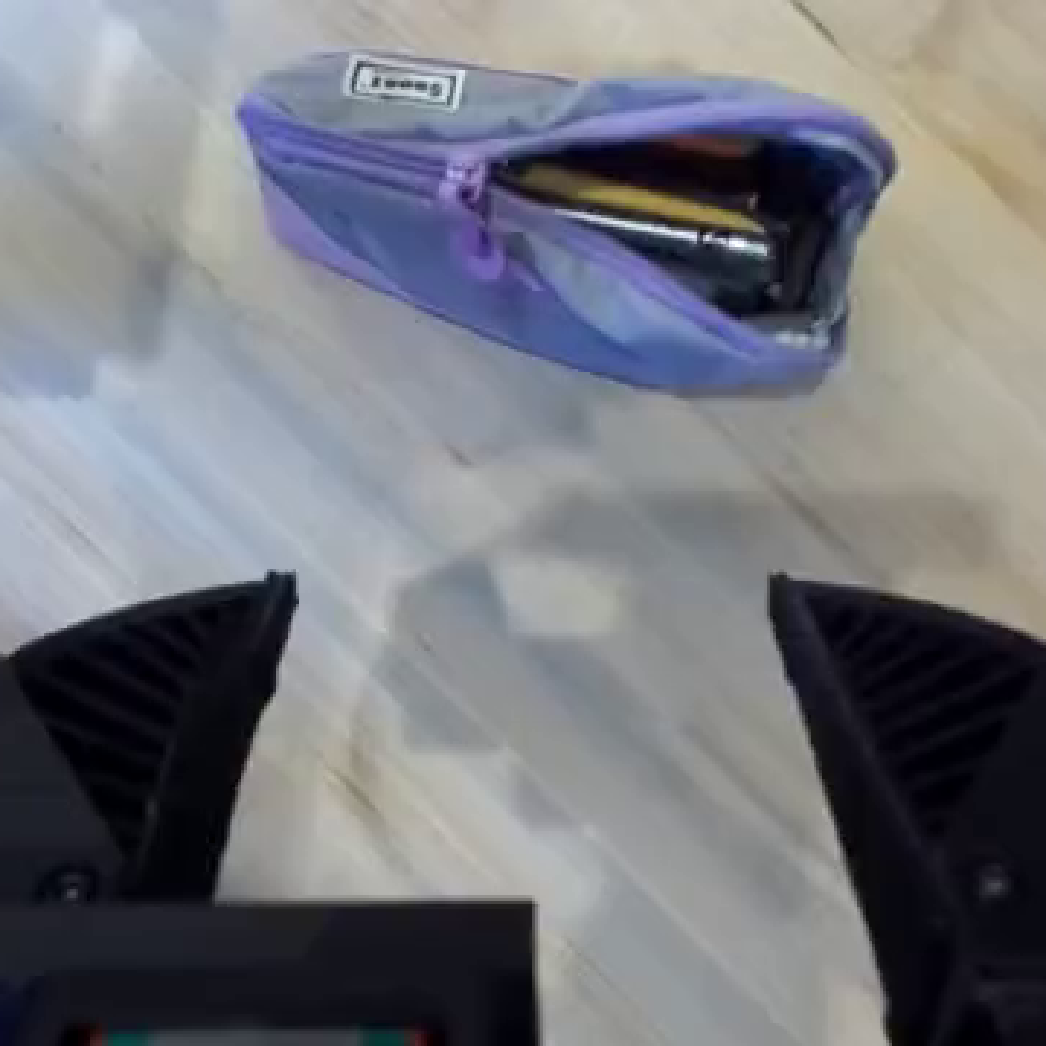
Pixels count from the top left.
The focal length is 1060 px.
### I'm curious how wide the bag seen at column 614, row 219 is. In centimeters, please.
approx. 9.6 cm

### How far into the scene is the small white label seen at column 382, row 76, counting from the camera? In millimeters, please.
approx. 360 mm

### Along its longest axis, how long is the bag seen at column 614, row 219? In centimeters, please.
approx. 21.1 cm

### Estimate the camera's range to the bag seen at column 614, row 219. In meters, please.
approx. 0.350 m

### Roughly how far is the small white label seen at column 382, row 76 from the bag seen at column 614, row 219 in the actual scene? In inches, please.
approx. 3.7 in

